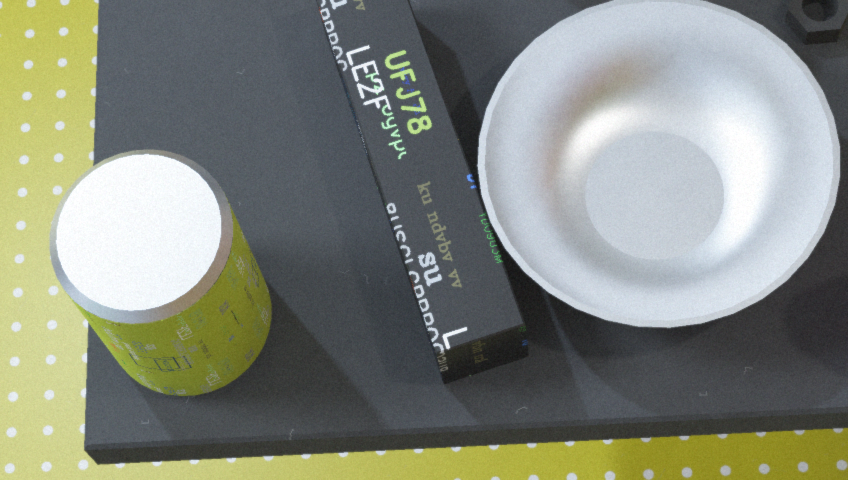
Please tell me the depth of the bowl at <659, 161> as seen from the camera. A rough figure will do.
89 centimeters.
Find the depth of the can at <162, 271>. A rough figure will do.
78 centimeters.
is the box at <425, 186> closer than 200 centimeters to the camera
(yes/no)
Yes.
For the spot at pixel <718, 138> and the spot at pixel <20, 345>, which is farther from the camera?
The spot at pixel <20, 345>.
